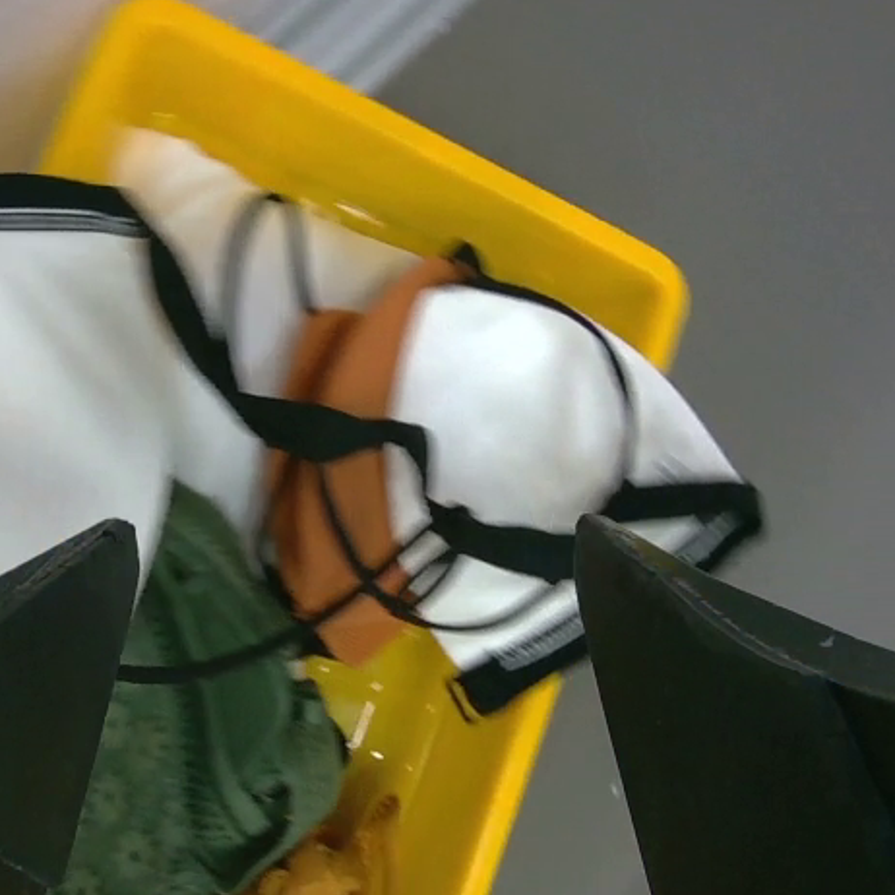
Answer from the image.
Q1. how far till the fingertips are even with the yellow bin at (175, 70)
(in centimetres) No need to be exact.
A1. Approx. 21 cm.

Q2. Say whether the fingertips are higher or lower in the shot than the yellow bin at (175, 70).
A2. Lower.

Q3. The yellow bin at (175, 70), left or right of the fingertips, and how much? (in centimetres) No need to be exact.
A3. Left by 7 cm.

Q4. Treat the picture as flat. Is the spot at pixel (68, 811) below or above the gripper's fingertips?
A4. Below.

